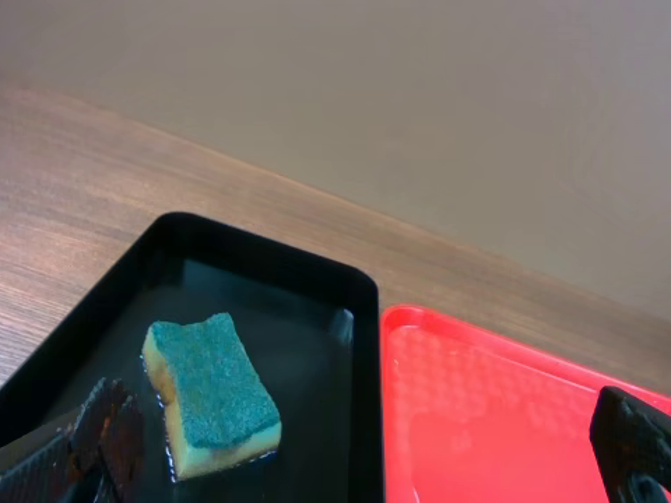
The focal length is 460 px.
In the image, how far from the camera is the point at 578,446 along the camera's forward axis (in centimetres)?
35.9

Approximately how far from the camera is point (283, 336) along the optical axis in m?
0.354

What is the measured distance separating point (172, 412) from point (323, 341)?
0.456ft

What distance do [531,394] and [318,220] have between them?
295mm

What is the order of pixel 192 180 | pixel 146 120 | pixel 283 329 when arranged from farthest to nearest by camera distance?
pixel 146 120 → pixel 192 180 → pixel 283 329

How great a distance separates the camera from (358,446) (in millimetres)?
285

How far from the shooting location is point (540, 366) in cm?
42.8

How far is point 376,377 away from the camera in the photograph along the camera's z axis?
0.319m

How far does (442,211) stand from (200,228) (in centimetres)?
35.1

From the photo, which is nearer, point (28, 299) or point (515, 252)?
point (28, 299)

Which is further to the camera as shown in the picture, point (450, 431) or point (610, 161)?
point (610, 161)

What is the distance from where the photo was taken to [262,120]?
577 mm

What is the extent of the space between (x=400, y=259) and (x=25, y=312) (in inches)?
14.09

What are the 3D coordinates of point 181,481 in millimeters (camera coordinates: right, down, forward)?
(-80, 119, 239)

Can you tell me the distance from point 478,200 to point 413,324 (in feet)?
0.852

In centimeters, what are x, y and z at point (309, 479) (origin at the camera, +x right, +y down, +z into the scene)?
(-1.5, 13.2, 26.2)

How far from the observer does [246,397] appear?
257 mm

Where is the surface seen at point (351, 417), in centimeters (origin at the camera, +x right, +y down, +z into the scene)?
(1.2, 11.3, 31.0)

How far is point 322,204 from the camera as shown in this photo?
1.902 ft

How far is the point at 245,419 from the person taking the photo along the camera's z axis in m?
0.246

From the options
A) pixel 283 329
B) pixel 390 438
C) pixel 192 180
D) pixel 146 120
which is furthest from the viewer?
pixel 146 120

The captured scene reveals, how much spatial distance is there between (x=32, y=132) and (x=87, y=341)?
317 mm

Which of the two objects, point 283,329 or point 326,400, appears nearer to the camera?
point 326,400
